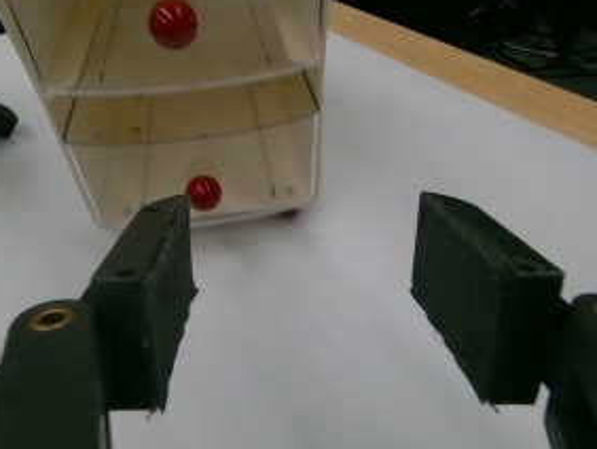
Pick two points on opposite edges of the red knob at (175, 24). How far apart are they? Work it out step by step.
True span ≈ 1.6 cm
Endpoints: (149, 24), (195, 24)
Span in pixels = 195 − 149 = 46 px
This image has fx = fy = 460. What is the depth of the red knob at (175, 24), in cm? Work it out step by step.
Depth = focal length × true span ÷ span in pixels = 460 × 1.6 ÷ 46 = 16.0 cm
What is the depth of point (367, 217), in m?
0.279
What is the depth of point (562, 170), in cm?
30.4
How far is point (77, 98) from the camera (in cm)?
20.2
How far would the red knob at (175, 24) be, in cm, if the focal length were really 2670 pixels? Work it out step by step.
Depth = focal length × true span ÷ span in pixels = 2670 × 1.6 ÷ 46 = 92.9 cm
